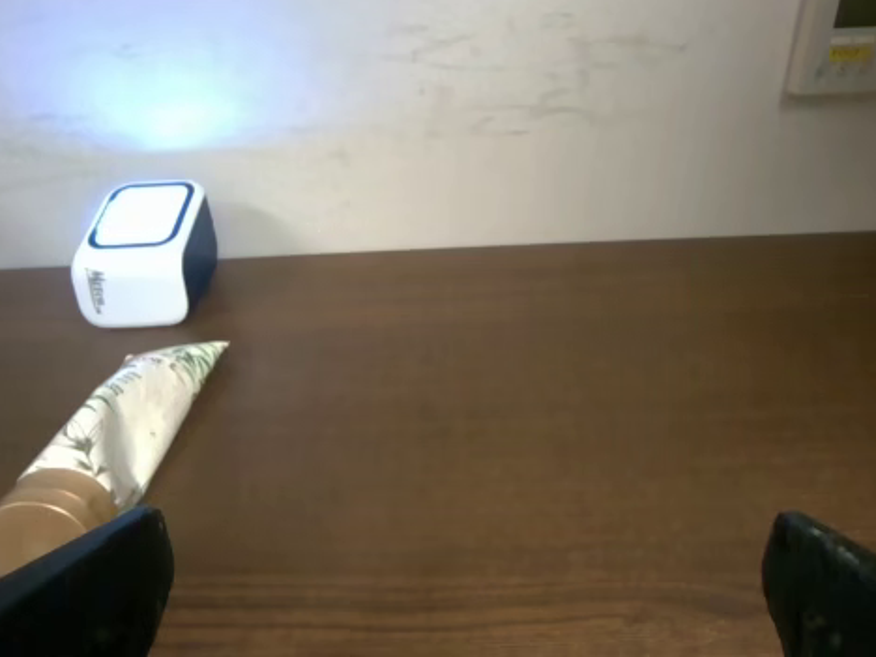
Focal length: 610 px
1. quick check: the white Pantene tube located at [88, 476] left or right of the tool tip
For alignment with the white Pantene tube located at [88, 476], the direction of travel is left.
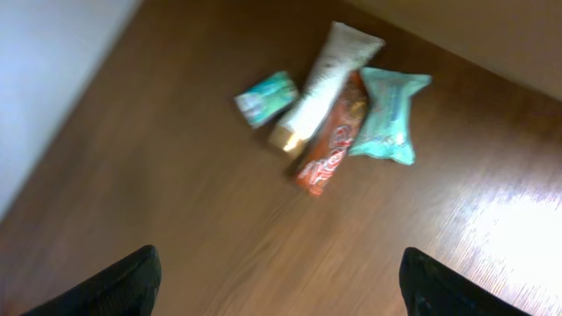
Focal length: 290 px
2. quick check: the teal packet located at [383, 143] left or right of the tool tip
For alignment with the teal packet located at [383, 143], the direction of travel is right.
